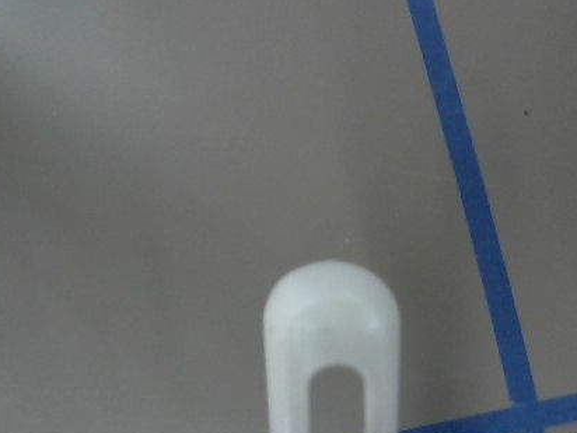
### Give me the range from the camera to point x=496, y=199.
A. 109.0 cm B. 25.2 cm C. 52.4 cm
B.

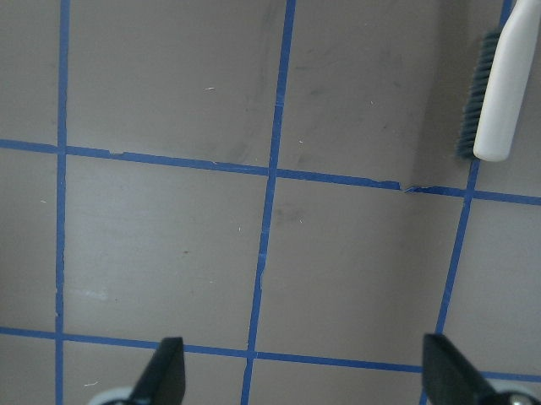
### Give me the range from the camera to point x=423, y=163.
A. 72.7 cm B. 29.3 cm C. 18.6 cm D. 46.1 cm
D.

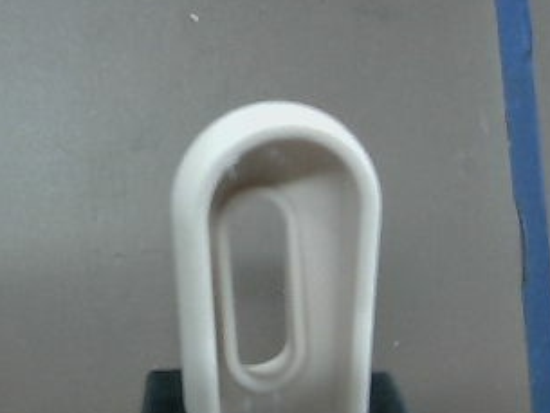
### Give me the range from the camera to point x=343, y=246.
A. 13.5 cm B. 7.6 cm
A.

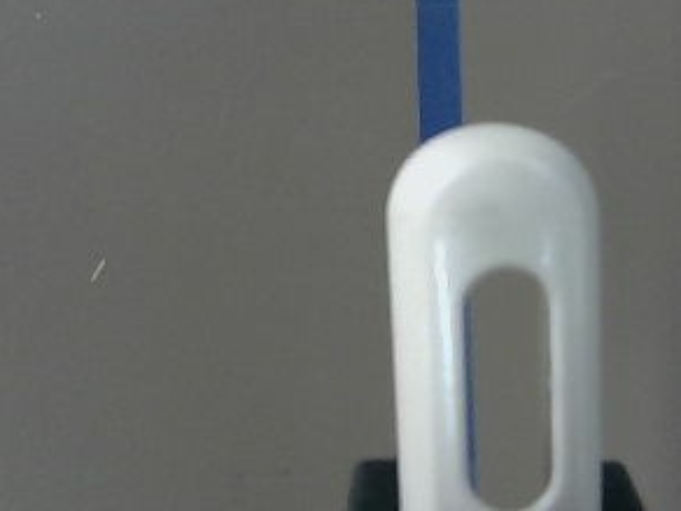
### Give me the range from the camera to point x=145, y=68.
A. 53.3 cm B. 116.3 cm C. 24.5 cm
C.

